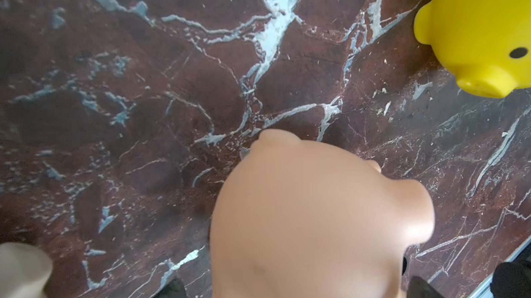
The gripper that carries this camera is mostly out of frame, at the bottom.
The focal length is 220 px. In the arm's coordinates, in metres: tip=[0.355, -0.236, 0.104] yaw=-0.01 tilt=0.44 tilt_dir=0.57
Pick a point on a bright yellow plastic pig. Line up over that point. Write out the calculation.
Bright yellow plastic pig: pixel (515, 22)
Where the gripper would land: (254, 204)
Gap right in the image: about 0.132 m
Gap up in the image: about 0.111 m
Image right, in the arm's axes = (cos(yaw), sin(yaw)) = (cos(-0.01), sin(-0.01)) = (1.000, -0.010)
Image up, in the arm's axes = (-sin(yaw), cos(yaw)) = (0.010, 1.000)
Move = gap right * image right + gap up * image up = 0.132 * (1.000, -0.010) + 0.111 * (0.010, 1.000) = (0.133, 0.110) m
Goal = tip + move = (0.355, -0.236) + (0.133, 0.110) = (0.488, -0.126) m
Distance to move = sqrt(0.133^2 + 0.110^2) = 0.173 m
Already lined up (within 0.02 m)? 0.173 >= 0.02, so no
